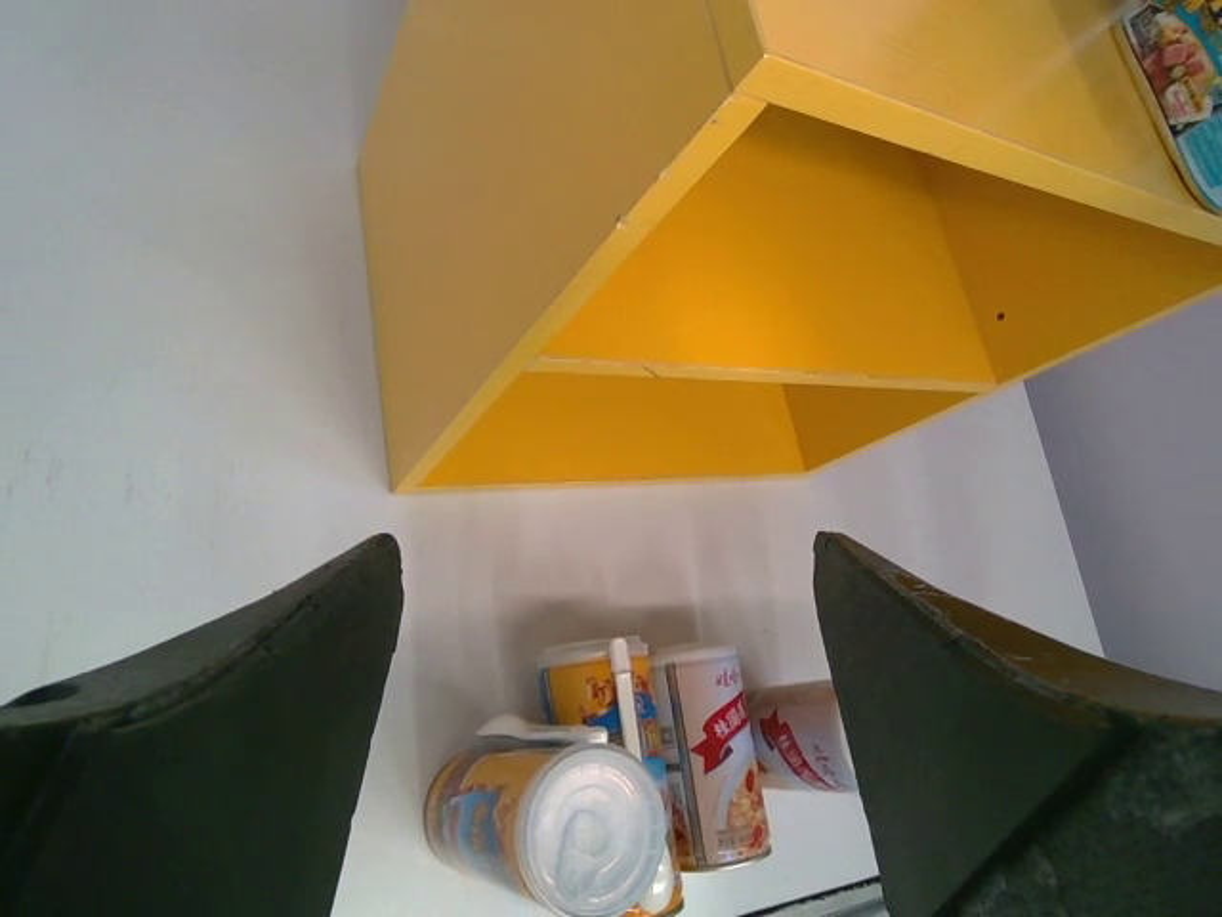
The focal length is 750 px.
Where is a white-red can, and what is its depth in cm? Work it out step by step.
Location: (718, 816)
Edge pixels: (693, 646), (726, 865)
Apparent span = sqrt((726 - 693)**2 + (865 - 646)**2) = 221 px
True span ~ 12.0 cm
Depth = focal length * true span / apparent span = 750 * 12.0 / 221 = 40.7 cm
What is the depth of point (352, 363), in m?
0.464
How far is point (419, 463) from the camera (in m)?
0.401
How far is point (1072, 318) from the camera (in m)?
0.430
